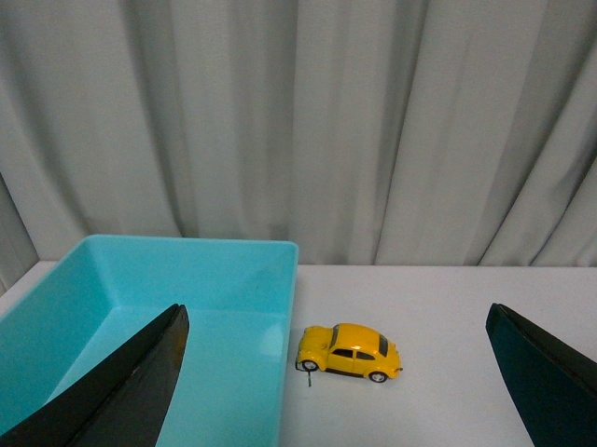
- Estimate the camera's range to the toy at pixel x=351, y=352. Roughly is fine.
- 15 in
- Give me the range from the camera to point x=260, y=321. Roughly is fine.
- 18 in
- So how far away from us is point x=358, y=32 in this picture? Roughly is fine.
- 15 in
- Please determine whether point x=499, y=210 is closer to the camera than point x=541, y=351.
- no
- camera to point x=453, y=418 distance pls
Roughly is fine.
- 14 in
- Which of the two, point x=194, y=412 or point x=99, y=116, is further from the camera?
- point x=99, y=116
